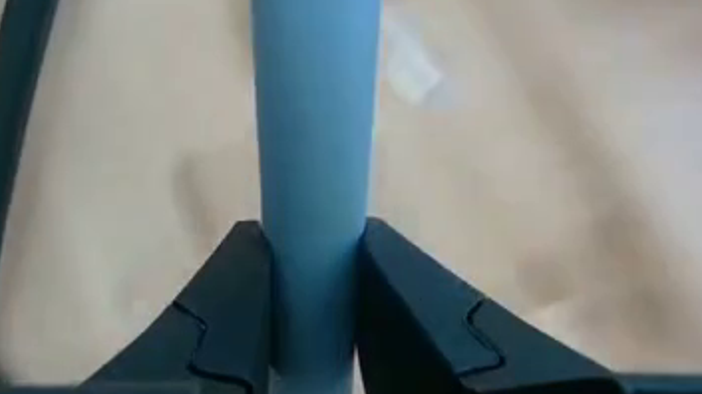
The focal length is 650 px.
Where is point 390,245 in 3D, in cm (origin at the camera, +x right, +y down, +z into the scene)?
(0.5, 0.7, 9.6)

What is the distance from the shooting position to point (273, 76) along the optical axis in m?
0.08

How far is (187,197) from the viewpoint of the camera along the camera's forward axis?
10.23 inches

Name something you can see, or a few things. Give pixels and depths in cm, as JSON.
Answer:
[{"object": "pale grey-blue utensil handle", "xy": [315, 52], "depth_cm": 7.8}]

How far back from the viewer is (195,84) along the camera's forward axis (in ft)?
0.89

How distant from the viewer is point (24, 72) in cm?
23.3

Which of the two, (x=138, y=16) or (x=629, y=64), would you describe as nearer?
(x=138, y=16)

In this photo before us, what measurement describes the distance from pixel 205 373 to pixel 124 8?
24.6 centimetres

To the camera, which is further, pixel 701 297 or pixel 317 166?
pixel 701 297

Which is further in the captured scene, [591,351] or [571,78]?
[571,78]

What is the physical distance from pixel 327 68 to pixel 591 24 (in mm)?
270

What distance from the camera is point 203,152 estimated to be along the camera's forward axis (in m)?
0.27

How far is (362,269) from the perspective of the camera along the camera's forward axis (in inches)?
3.67

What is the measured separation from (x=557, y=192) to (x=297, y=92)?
23.4cm

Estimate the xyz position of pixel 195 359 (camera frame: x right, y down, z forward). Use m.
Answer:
(-0.015, 0.016, 0.063)

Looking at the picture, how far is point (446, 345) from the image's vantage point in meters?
0.07

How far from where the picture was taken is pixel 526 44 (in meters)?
0.31

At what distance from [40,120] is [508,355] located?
9.40 inches
